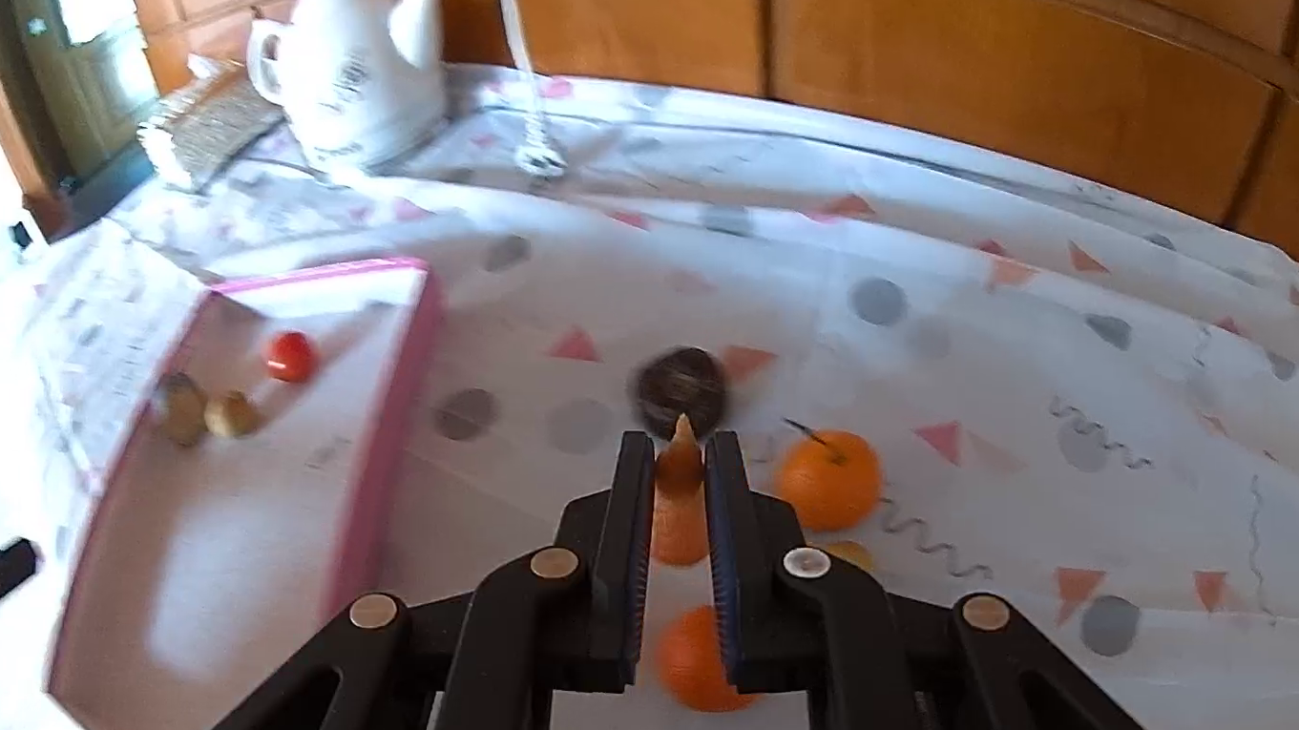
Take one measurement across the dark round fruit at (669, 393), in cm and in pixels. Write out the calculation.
Physical size ~ 3.9 cm
Endpoints: (634, 393), (726, 393)
Apparent size = 726 - 634 = 92 px
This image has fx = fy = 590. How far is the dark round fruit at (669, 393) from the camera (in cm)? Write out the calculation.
Depth = focal length * physical size / apparent size = 590 * 3.9 / 92 = 25.0 cm
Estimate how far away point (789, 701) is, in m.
0.165
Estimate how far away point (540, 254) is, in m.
0.340
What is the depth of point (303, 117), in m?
0.406
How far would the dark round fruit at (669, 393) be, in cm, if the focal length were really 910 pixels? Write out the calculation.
Depth = focal length * physical size / apparent size = 910 * 3.9 / 92 = 38.6 cm
